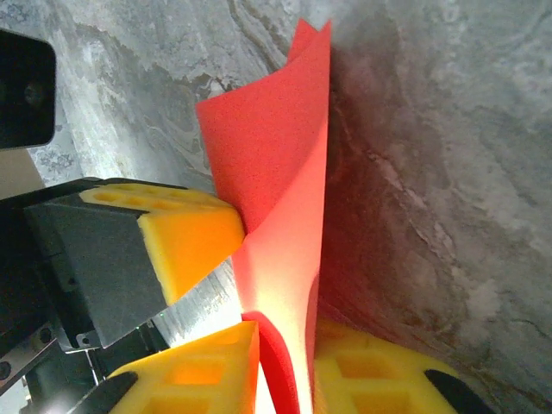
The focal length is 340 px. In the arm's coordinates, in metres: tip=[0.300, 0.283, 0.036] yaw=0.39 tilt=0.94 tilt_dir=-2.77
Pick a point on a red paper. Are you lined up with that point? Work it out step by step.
Red paper: at (265, 128)
Where the gripper would land if lowered straight down: (337, 302)
Gap right in the picture ≈ -0.029 m
Gap up in the picture ≈ 0.051 m
Picture right, in the arm's axes = (cos(yaw), sin(yaw)) = (cos(0.39), sin(0.39)) = (0.925, 0.380)
Picture up, in the arm's axes = (-sin(yaw), cos(yaw)) = (-0.380, 0.925)
Move = gap right × picture right + gap up × picture up = -0.029 × (0.925, 0.380) + 0.051 × (-0.380, 0.925) = (-0.046, 0.036) m
Goal = tip + move = (0.300, 0.283) + (-0.046, 0.036) = (0.254, 0.319) m
Distance to move = √((-0.046)² + 0.036²) = 0.058 m
Lined up (within 0.02 m)? 0.058 ≥ 0.02, so no
